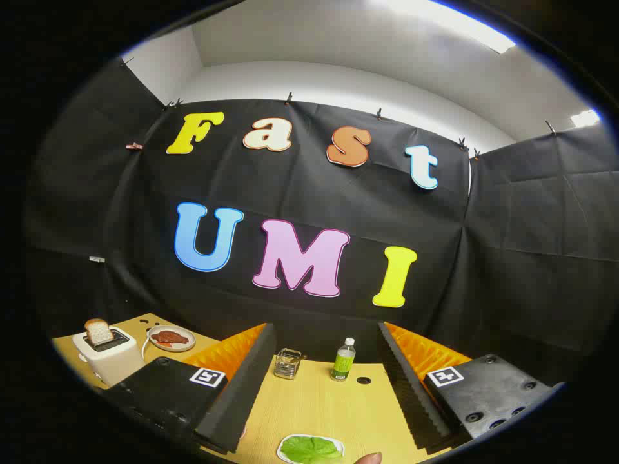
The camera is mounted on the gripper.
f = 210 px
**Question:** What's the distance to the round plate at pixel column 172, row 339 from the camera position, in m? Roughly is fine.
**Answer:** roughly 0.59 meters

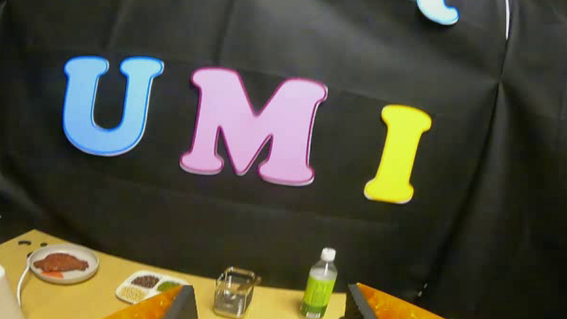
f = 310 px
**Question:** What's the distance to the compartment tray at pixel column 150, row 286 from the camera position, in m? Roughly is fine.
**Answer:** roughly 0.64 meters

